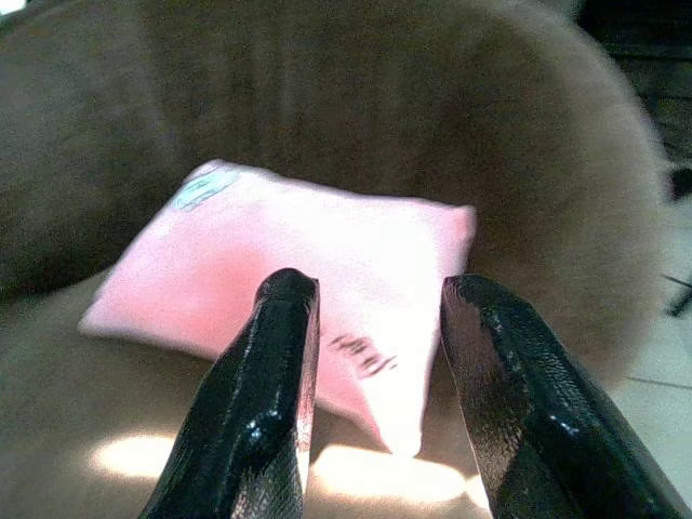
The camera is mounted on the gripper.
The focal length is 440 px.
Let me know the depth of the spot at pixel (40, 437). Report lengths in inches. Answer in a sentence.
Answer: Looking through the camera, the spot at pixel (40, 437) is about 16 inches away.
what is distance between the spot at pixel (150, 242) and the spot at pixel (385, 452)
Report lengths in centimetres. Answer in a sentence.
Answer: A straight line from the spot at pixel (150, 242) to the spot at pixel (385, 452) would be 32 centimetres long.
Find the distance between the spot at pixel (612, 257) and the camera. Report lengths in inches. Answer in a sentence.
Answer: From the lens, the spot at pixel (612, 257) is about 13 inches away.
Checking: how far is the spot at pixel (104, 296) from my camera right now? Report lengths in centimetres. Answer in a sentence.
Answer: The z-distance from the camera to the spot at pixel (104, 296) is 46 centimetres.
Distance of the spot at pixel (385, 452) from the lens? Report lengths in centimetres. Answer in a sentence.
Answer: The spot at pixel (385, 452) has a depth from the camera of 40 centimetres.
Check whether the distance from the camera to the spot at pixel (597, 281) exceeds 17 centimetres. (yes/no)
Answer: yes
